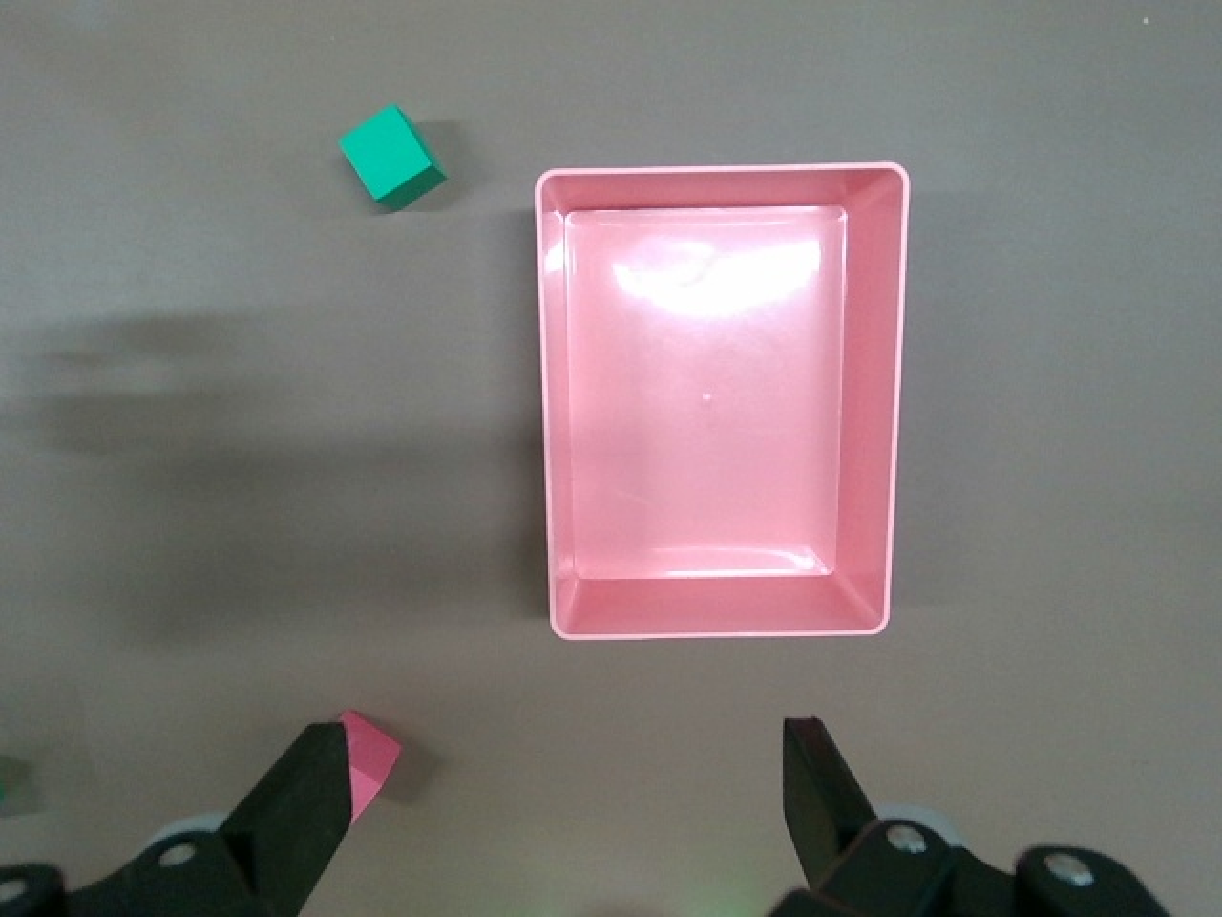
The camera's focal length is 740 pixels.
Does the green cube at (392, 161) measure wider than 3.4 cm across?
Yes.

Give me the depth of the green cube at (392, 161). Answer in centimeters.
52.0

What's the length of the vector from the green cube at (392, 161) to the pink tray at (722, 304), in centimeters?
26.5

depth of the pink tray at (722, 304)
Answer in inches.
22.9

